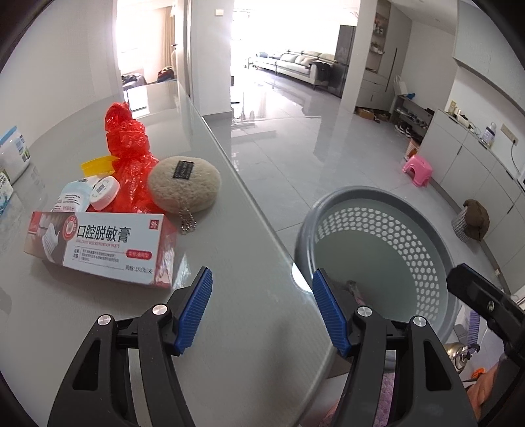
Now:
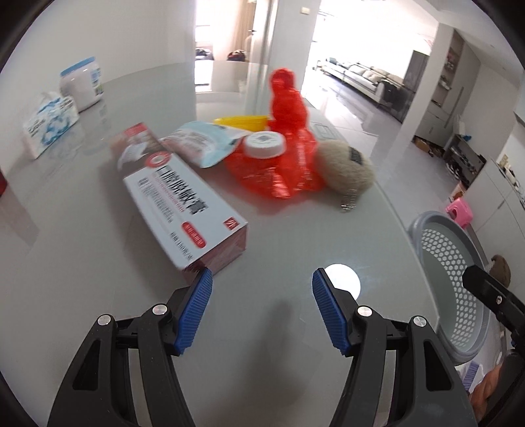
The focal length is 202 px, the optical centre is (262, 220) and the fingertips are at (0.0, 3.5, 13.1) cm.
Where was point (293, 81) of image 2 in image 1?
[126, 114]
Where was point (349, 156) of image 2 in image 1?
[174, 174]
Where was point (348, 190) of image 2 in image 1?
[180, 210]
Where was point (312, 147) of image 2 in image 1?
[144, 176]
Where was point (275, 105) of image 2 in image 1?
[111, 144]
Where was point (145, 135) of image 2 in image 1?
[45, 218]
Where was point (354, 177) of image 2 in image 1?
[180, 196]
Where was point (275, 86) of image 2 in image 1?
[111, 124]
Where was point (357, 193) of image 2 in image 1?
[192, 210]
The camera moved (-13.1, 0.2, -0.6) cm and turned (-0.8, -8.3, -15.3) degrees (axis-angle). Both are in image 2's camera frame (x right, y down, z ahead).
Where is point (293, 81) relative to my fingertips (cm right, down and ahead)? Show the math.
Same point in image 1: (126, 114)
Lens distortion: too large to triangulate
Depth ≈ 19.0 cm
Right of the camera ≈ 3.5 cm
Down from the camera ≈ -15.9 cm
From the fingertips = (right, down, depth) - fingertips = (3.5, -15.9, 19.0) - (0.0, 3.5, 13.1) = (3.5, -19.4, 5.9) cm
Would the fingertips close on that exact spot? no
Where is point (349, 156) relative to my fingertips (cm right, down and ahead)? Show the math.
Same point in image 1: (174, 174)
Lens distortion: too large to triangulate
Depth ≈ 18.3 cm
Right of the camera ≈ 8.7 cm
Down from the camera ≈ -6.4 cm
From the fingertips = (right, down, depth) - fingertips = (8.7, -6.4, 18.3) - (0.0, 3.5, 13.1) = (8.7, -9.9, 5.2) cm
Would the fingertips close on that exact spot? no
